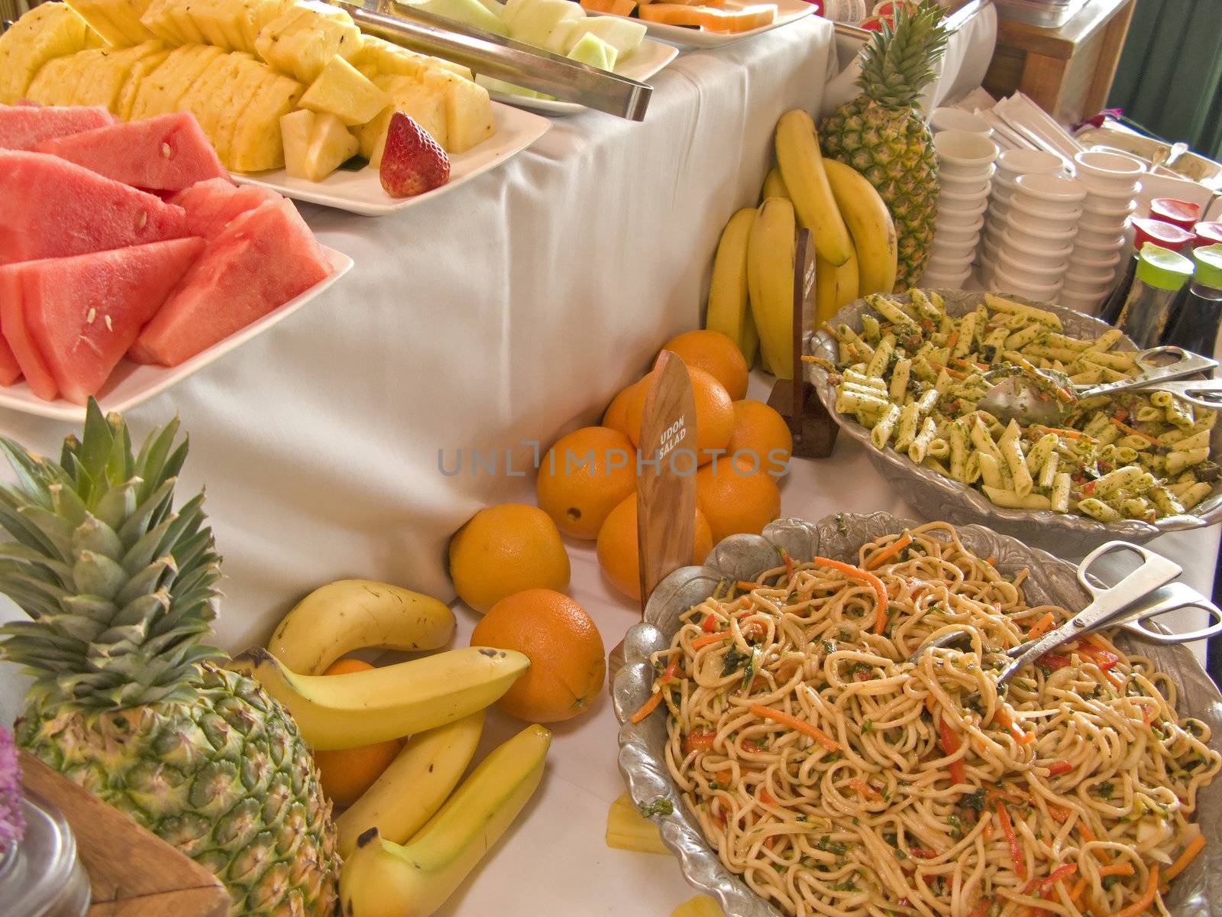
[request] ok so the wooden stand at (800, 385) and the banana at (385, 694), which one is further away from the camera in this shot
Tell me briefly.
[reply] The farther one is the wooden stand.
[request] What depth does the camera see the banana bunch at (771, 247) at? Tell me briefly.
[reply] I'd say 98.3cm.
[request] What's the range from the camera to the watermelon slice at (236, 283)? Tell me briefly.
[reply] Close to 57.4cm.
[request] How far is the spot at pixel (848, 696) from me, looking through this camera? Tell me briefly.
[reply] Roughly 65.5cm from the viewpoint.
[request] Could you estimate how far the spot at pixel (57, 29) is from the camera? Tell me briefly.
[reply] 74.1cm or so.
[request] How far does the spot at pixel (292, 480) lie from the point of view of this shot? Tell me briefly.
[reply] About 65.3cm from the camera.
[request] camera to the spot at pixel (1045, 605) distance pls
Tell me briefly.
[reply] Around 71.8cm.
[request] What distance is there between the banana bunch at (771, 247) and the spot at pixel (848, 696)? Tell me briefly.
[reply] Roughly 44.3cm in a straight line.
